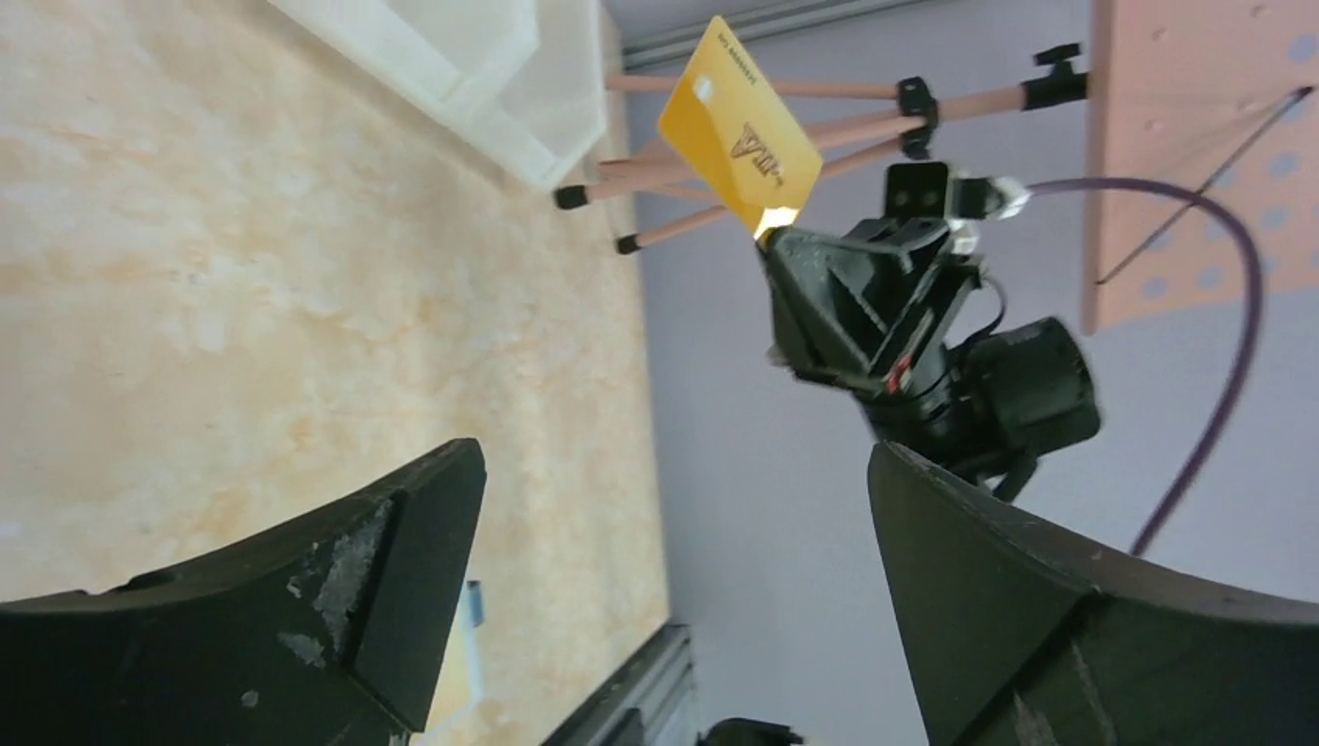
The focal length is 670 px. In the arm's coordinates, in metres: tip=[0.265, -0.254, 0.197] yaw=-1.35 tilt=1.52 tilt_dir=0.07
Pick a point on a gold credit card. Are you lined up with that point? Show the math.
Gold credit card: at (730, 128)
Going straight down, the gripper lands at: (75, 533)
Error right in the picture: about 0.041 m
Error up in the picture: about 0.155 m
Picture right, in the arm's axes = (cos(yaw), sin(yaw)) = (cos(-1.35), sin(-1.35)) = (0.219, -0.976)
Picture up, in the arm's axes = (-sin(yaw), cos(yaw)) = (0.976, 0.219)
Move = error right * picture right + error up * picture up = 0.041 * (0.219, -0.976) + 0.155 * (0.976, 0.219) = (0.160, -0.006) m
New position = tip + move = (0.265, -0.254) + (0.160, -0.006) = (0.425, -0.260) m
Distance to move = sqrt(0.160^2 + (-0.006)^2) = 0.160 m
Lined up (within 0.02 m)? 0.160 >= 0.02, so no
